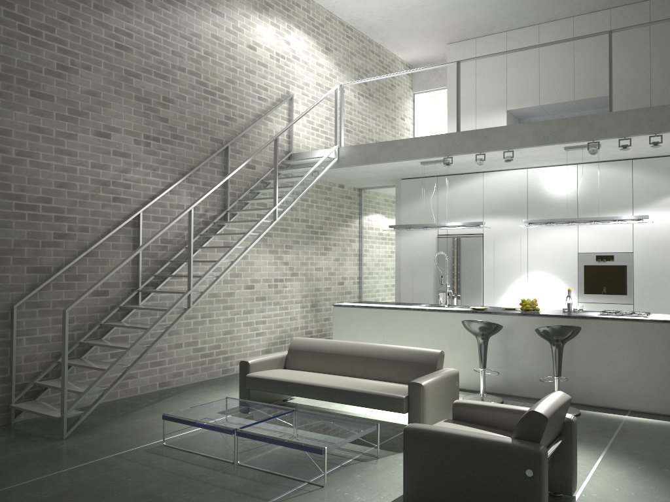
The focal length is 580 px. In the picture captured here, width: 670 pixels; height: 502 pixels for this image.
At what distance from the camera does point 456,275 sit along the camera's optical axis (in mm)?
9161

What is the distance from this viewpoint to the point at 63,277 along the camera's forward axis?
6001 mm

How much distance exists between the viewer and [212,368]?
306 inches

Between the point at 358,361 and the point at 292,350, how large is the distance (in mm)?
877

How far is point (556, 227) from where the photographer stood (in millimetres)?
8381

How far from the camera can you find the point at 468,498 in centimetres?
330

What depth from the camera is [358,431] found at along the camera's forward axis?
14.5ft

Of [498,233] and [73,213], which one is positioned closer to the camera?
[73,213]

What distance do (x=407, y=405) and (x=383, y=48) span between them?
28.8 ft

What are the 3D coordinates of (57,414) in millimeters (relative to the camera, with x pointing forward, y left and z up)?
(5143, 2462, -1447)

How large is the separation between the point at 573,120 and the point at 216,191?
4594mm

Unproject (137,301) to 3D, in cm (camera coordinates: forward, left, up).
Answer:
(672, 229, -58)

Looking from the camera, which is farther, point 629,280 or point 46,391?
point 629,280

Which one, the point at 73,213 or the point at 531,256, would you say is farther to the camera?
the point at 531,256

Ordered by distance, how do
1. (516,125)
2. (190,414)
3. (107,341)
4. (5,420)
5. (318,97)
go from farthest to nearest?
1. (318,97)
2. (516,125)
3. (107,341)
4. (5,420)
5. (190,414)

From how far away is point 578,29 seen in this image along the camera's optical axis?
10304mm

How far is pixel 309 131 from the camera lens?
31.7 ft

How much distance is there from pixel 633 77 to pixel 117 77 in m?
8.22

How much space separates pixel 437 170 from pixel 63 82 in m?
5.28

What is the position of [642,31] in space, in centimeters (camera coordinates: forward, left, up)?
(974, -517, 369)

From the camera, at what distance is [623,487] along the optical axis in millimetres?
3988

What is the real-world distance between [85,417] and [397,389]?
2801mm

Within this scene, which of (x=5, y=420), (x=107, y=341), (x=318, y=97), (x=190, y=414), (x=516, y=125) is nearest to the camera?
(x=190, y=414)
